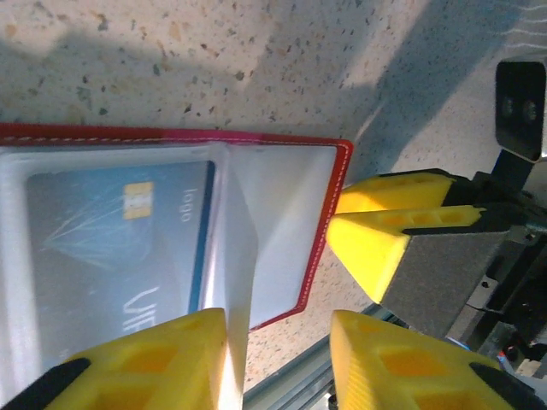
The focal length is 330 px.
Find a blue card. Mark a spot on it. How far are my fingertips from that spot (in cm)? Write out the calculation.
Where the fingertips would meet: at (277, 326), depth ≈ 9.3 cm
Blue card: at (118, 234), depth ≈ 10.0 cm
Forward = object depth - fingertip depth = 10.0 - 9.3 = 0.7 cm
Right of the fingertips ≈ -4.8 cm
Down from the fingertips ≈ -2.5 cm
Total distance = √(forward² + right² + down²) = √(0.7² + (-4.8)² + (-2.5)²) = 5.5 cm
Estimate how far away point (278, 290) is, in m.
0.188
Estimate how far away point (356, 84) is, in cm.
16.8
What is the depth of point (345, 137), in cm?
18.0
